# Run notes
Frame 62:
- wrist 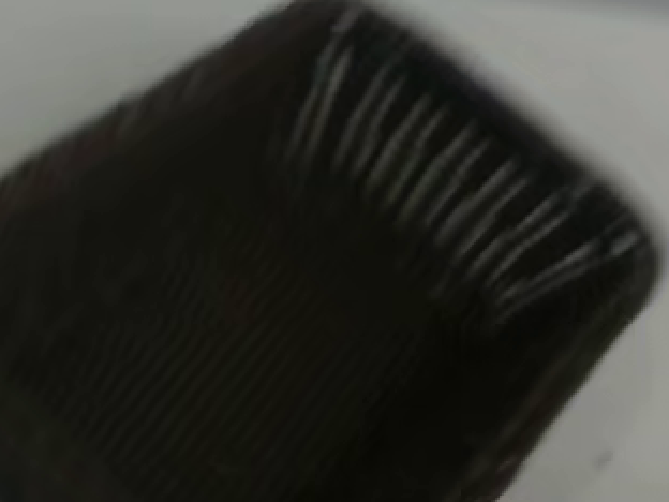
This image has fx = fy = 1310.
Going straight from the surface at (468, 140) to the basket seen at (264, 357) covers thirteen centimetres.
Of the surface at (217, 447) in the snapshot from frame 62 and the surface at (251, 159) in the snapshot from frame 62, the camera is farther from the surface at (251, 159) in the snapshot from frame 62.
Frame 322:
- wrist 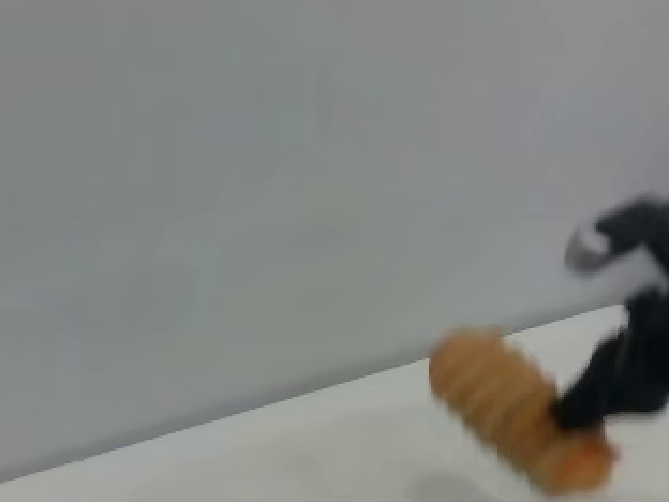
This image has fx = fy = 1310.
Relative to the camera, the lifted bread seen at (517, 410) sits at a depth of seventy-nine centimetres.
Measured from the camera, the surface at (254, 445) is one hundred two centimetres away.
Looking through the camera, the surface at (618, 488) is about one hundred one centimetres away.
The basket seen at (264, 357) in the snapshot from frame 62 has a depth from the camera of fifty-six centimetres.
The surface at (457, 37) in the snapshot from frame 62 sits seventy-seven centimetres from the camera.
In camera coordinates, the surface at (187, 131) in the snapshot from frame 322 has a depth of ninety centimetres.
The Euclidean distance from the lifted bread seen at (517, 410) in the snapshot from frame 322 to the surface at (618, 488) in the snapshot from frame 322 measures twenty-six centimetres.
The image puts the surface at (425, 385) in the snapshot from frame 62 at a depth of fifty-eight centimetres.
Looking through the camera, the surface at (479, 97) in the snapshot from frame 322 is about one hundred three centimetres away.
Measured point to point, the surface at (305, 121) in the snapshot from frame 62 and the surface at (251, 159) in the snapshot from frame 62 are three centimetres apart.
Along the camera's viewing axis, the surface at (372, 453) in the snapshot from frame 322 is one hundred two centimetres out.
